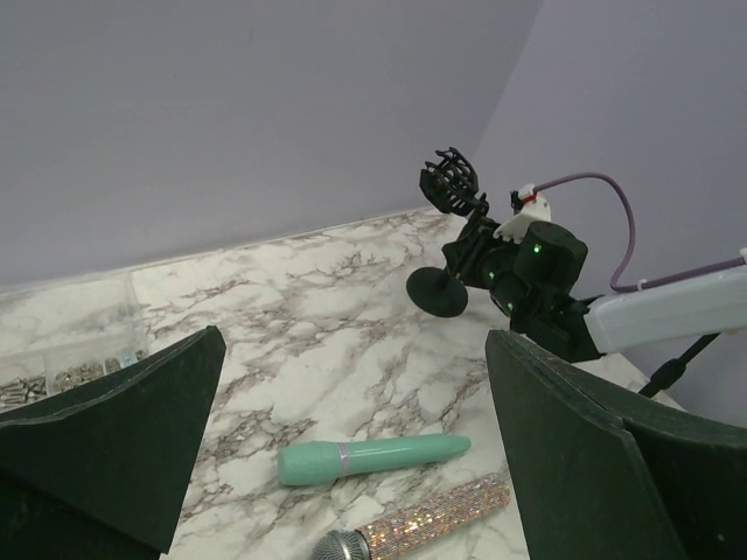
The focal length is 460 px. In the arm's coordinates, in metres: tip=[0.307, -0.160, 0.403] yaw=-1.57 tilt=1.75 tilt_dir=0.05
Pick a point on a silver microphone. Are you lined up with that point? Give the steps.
Silver microphone: pixel (403, 531)
Spot straight below the gripper: below the picture
Error right in the picture ~ 0.125 m
Error up in the picture ~ 0.089 m
Picture right, in the arm's axes = (cos(yaw), sin(yaw)) = (cos(-1.57), sin(-1.57)) = (0.001, -1.000)
Picture up, in the arm's axes = (-sin(yaw), cos(yaw)) = (1.000, 0.001)
Move = error right * picture right + error up * picture up = 0.125 * (0.001, -1.000) + 0.089 * (1.000, 0.001) = (0.089, -0.125) m
Target = tip + move = (0.307, -0.160) + (0.089, -0.125) = (0.396, -0.285) m
Length of the move = sqrt(0.089**2 + (-0.125)**2) = 0.153 m
Lined up (within 0.02 m)? 0.153 >= 0.02, so no
